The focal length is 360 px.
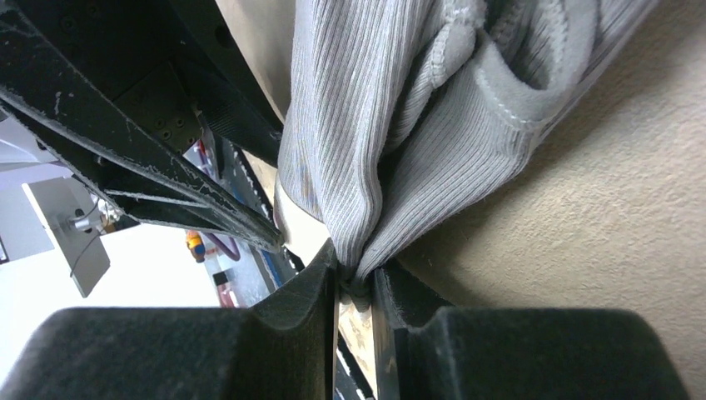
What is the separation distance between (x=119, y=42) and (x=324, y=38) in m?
0.106

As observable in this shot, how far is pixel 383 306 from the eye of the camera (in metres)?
0.080

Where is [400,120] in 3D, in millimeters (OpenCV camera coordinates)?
(10, -20, 86)

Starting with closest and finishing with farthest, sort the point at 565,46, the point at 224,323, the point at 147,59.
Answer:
the point at 224,323 → the point at 565,46 → the point at 147,59

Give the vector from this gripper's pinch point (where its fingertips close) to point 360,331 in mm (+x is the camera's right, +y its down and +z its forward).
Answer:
(2, 57, 58)

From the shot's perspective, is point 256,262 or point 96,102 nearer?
point 96,102

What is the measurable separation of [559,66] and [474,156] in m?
0.024

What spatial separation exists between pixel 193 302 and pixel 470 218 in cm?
271.1

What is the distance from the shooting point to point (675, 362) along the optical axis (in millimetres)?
67

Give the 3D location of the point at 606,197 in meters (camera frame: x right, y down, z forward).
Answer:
(0.047, -0.002, 0.069)

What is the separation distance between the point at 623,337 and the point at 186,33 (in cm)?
16.8

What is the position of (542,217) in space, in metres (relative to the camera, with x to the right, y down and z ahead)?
(0.042, 0.003, 0.082)

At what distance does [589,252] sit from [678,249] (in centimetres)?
1.5

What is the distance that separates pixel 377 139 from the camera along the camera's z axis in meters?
0.087

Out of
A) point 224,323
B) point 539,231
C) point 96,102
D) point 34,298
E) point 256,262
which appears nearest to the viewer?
point 224,323

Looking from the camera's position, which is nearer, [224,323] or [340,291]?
[224,323]

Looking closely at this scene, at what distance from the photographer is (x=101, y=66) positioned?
0.456ft

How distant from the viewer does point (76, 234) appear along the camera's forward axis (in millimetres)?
1084

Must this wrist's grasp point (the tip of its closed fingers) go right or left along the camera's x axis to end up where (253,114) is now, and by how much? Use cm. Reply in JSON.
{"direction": "left", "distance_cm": 4.6}

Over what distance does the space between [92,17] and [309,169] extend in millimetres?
98

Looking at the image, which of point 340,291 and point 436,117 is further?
point 340,291

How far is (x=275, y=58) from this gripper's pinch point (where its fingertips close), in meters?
0.111

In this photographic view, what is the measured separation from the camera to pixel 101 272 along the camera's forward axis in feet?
3.966

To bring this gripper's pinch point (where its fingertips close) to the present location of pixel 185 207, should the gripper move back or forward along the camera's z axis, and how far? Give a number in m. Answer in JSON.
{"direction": "forward", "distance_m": 0.021}

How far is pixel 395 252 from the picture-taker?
4.12 inches

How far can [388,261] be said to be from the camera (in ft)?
0.364

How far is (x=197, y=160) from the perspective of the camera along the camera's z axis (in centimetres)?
47.5
